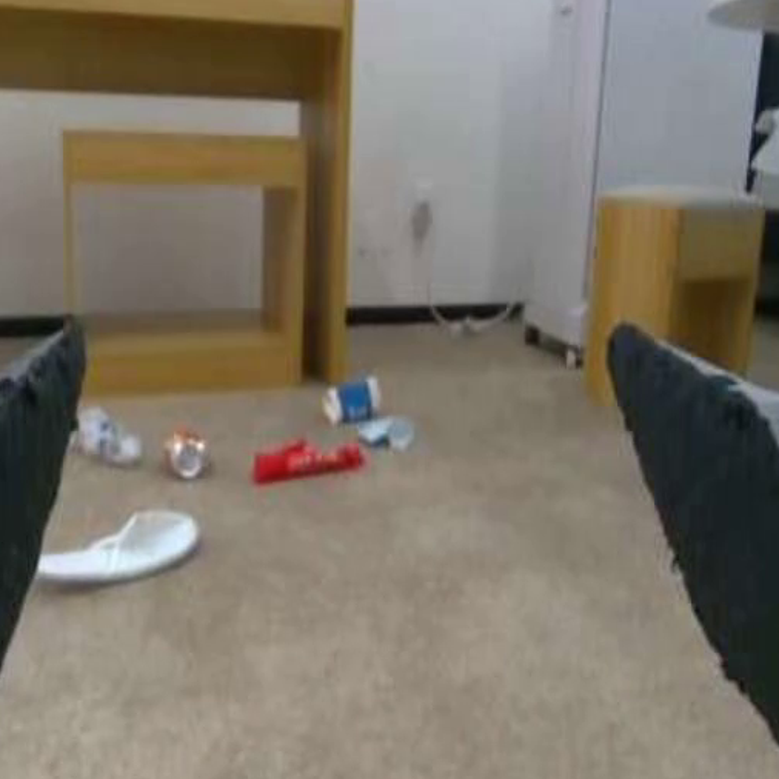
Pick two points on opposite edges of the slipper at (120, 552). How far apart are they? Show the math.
Actual span ~ 22.5 cm
Opposite edges: (50, 581), (195, 523)
Span in pixels = sqrt((195 - 50)**2 + (581 - 523)**2) = 156 px
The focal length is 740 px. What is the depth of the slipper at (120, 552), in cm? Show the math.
Depth = focal length * actual span / span in pixels = 740 * 22.5 / 156 = 106.7 cm
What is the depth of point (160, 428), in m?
1.58
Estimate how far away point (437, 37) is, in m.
2.47
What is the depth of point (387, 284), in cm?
254.9
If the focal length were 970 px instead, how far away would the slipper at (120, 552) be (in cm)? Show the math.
Depth = focal length * actual span / span in pixels = 970 * 22.5 / 156 = 139.9 cm
